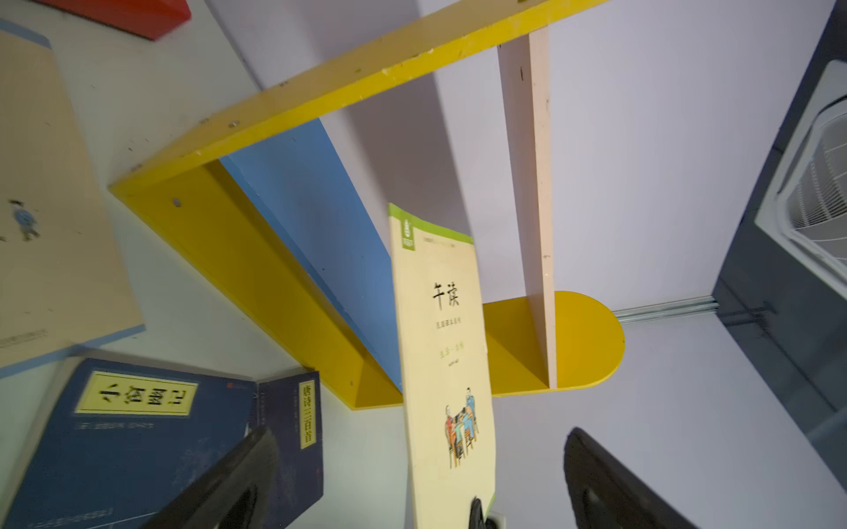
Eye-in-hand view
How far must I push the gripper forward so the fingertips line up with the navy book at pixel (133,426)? 120 mm.
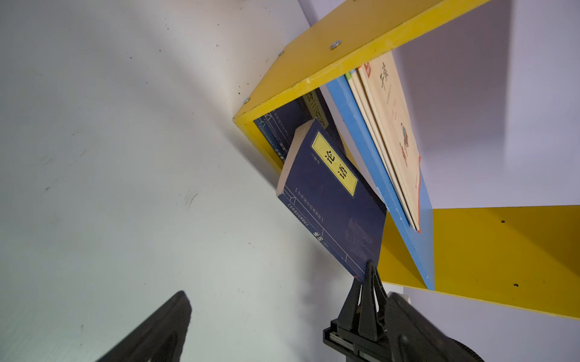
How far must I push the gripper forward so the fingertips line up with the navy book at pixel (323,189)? 149 mm.
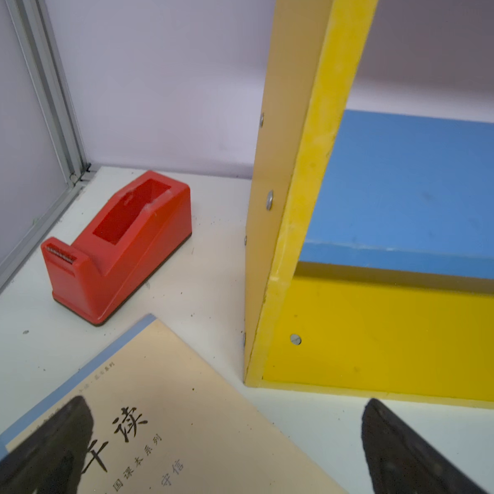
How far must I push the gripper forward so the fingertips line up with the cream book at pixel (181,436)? 59 mm.
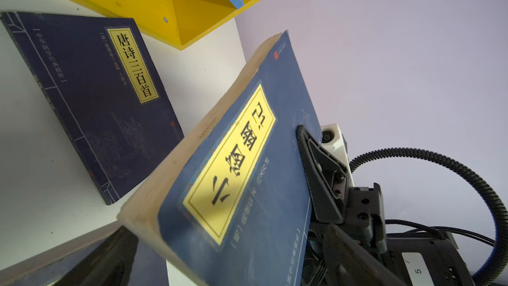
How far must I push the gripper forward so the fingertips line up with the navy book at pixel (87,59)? 161 mm.
